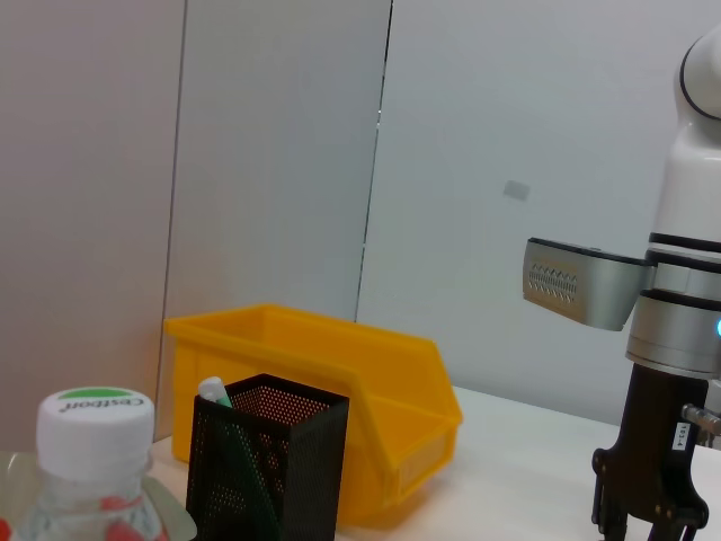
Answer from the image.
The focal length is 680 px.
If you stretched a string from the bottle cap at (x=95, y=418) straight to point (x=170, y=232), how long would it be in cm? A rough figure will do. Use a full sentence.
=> As the crow flies, the bottle cap at (x=95, y=418) to point (x=170, y=232) is 41 centimetres.
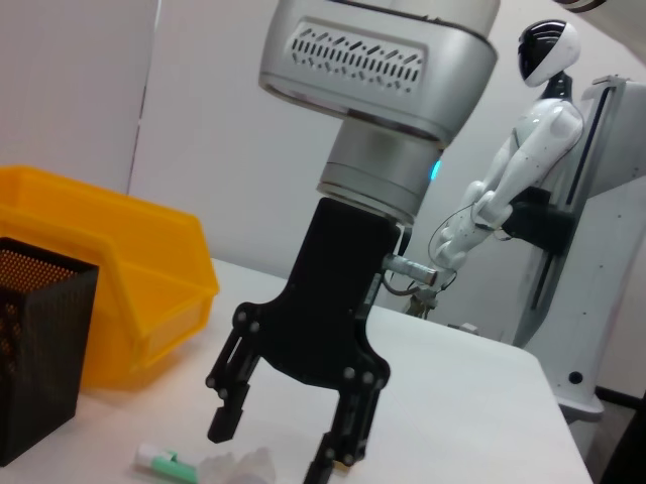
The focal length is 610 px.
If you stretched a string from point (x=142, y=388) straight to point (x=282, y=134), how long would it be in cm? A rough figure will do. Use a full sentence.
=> As the crow flies, point (x=142, y=388) to point (x=282, y=134) is 48 centimetres.
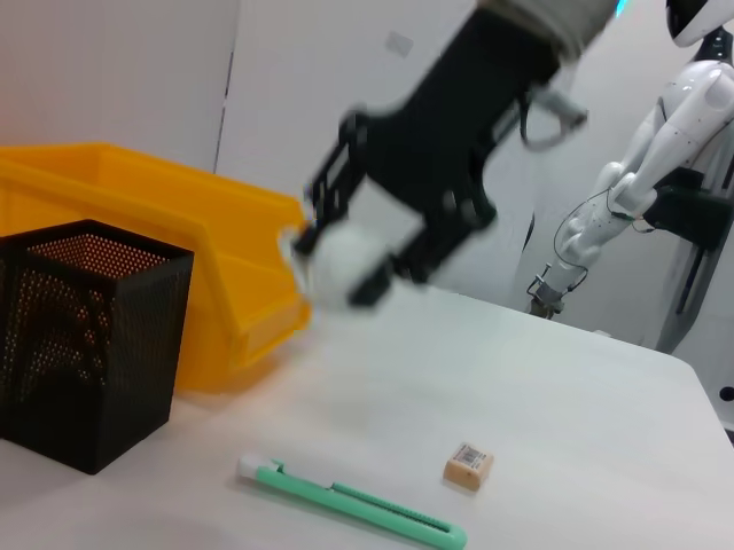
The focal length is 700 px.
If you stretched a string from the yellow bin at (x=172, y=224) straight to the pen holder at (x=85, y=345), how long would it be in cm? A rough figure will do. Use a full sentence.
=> As the crow flies, the yellow bin at (x=172, y=224) to the pen holder at (x=85, y=345) is 11 centimetres.
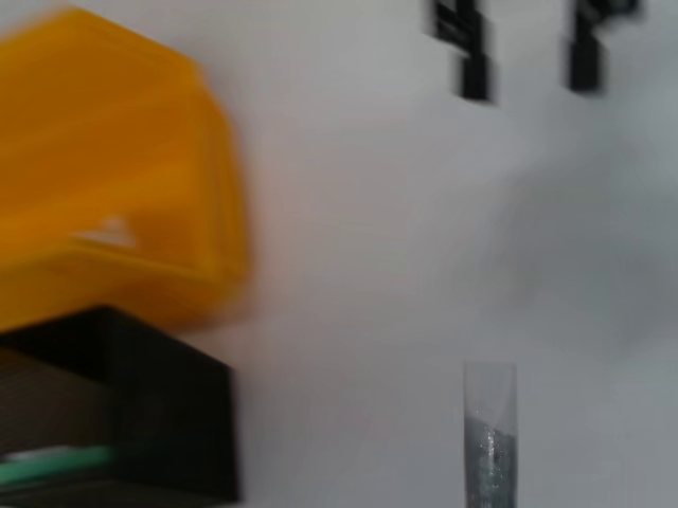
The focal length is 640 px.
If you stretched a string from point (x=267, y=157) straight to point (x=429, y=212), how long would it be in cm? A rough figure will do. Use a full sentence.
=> As the crow flies, point (x=267, y=157) to point (x=429, y=212) is 12 centimetres.
